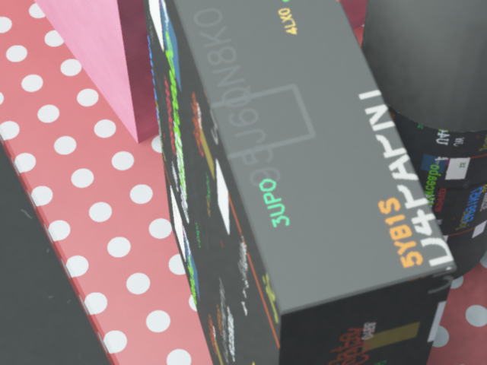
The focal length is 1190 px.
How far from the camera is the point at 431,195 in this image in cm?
58.6

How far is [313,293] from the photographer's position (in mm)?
357

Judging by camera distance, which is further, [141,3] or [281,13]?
[141,3]

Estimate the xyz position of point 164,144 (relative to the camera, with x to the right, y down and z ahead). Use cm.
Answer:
(-4.0, -1.9, 59.8)

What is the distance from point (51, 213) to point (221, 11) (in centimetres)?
31.0

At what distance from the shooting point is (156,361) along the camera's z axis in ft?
2.122

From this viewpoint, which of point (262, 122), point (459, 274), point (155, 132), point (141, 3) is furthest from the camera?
point (155, 132)

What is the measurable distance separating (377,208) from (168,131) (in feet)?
0.674

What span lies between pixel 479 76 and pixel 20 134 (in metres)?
0.325

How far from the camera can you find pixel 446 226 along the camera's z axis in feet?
2.007

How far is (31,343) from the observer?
1350 mm

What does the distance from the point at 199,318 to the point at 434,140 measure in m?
0.182

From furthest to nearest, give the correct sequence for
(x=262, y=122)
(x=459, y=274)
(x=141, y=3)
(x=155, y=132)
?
(x=155, y=132)
(x=459, y=274)
(x=141, y=3)
(x=262, y=122)

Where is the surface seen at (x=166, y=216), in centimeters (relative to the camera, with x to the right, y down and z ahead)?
(-4.5, 2.0, 69.4)

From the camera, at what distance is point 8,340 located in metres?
1.352

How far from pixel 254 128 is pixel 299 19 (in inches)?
1.89

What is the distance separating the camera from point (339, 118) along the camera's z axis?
0.391 m

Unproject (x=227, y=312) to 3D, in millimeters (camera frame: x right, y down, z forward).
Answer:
(-7, 55, 504)

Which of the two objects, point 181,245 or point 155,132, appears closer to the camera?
point 181,245

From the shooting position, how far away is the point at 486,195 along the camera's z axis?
0.595 meters

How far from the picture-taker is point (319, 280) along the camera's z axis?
1.179 feet

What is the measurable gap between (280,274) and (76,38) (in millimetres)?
401
